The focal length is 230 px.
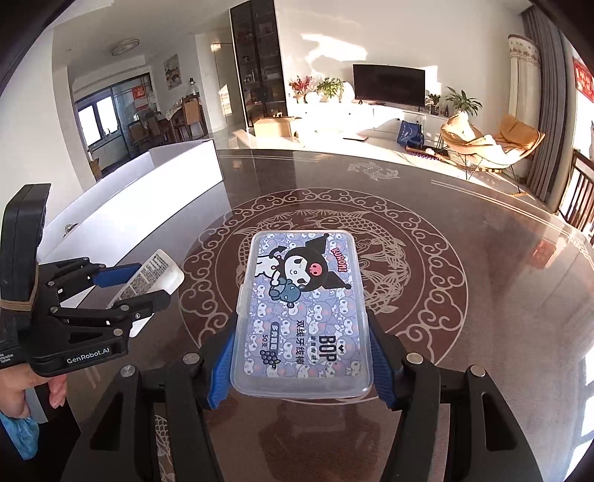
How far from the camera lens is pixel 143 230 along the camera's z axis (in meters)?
0.342

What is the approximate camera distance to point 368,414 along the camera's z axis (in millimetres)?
142

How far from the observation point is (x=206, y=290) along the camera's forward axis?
253 mm

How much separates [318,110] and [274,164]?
2.667m

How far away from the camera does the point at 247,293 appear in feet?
0.366

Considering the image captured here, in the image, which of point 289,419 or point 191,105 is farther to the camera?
point 191,105

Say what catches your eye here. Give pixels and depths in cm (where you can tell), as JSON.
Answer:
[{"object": "tube", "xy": [163, 271], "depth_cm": 17.7}, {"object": "clear plastic box", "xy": [303, 308]}]

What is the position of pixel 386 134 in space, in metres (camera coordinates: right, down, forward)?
(1.055, -1.470, 2.384)

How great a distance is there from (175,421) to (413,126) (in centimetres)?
274.3

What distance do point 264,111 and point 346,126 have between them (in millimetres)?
1382

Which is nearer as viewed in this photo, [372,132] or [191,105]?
[372,132]

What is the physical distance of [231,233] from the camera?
0.331m

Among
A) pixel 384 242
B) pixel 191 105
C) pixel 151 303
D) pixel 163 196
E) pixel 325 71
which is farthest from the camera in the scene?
pixel 191 105

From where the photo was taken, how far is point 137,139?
12.305 ft

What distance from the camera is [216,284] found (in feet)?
0.849

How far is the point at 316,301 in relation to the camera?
0.107m

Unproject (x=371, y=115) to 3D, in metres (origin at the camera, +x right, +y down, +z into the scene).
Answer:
(0.866, -1.699, 2.321)

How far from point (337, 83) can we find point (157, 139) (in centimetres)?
387.5
